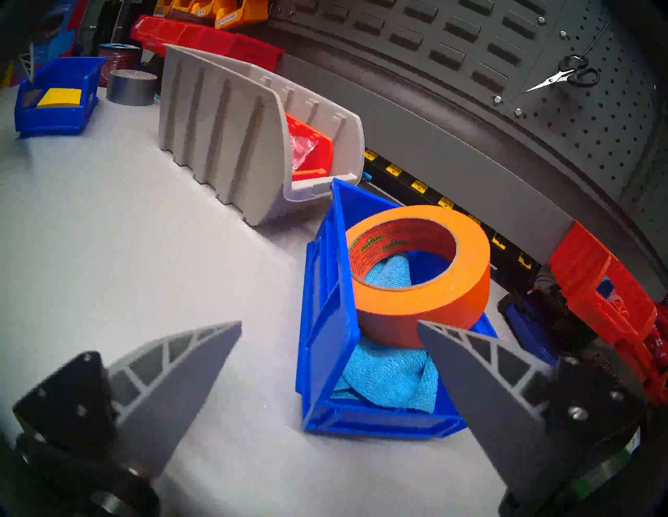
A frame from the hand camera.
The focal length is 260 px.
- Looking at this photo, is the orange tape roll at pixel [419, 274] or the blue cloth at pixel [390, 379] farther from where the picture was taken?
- The orange tape roll is more distant.
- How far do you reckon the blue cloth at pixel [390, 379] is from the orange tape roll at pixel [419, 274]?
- Roughly 0.112 m.
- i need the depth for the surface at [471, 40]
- About 0.311 m.
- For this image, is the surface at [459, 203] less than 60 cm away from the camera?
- Yes.
